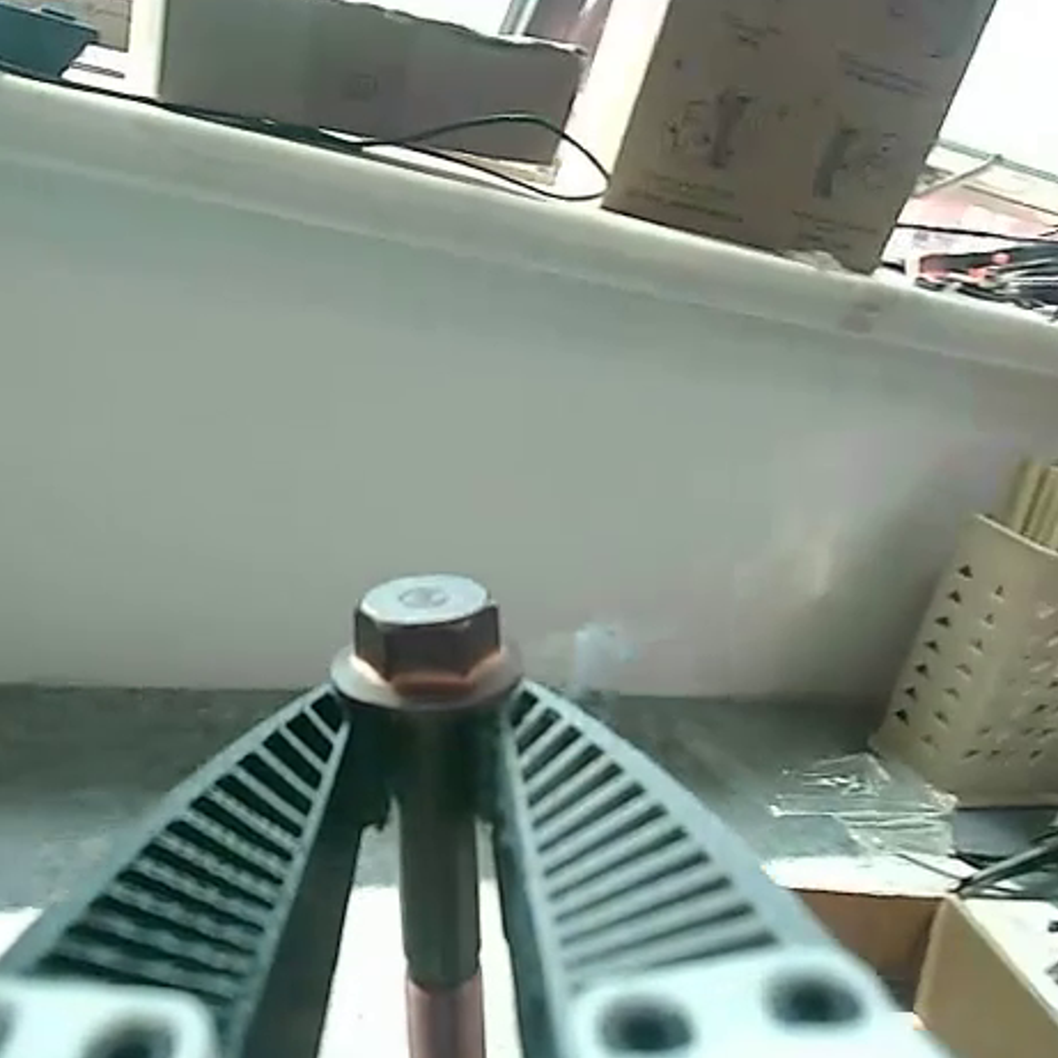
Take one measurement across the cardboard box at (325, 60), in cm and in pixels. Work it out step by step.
True span ≈ 19.2 cm
Edges: (130, 27), (571, 103)
Span in the image = √((571 − 130)² + (103 − 27)²) = 448 px
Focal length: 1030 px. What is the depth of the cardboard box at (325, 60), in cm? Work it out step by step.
Distance = focal length × true span / span in the image = 1030 × 19.2 / 448 = 44.1 cm
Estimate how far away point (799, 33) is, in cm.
53.1
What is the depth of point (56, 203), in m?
0.42
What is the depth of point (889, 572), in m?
0.66
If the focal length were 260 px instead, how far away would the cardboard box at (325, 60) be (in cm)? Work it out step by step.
Distance = focal length × true span / span in the image = 260 × 19.2 / 448 = 11.1 cm
